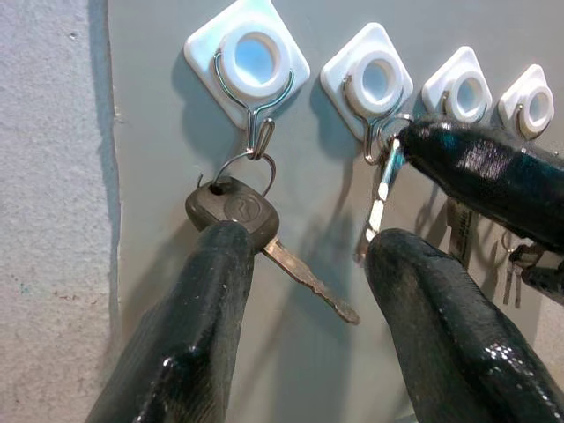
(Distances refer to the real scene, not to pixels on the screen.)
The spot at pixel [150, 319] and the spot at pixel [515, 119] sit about 0.23 metres from each other.
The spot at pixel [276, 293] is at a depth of 0.17 metres.
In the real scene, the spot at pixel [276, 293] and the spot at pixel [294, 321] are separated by 0.02 metres, point to point.
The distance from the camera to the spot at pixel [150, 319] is 0.07 metres.
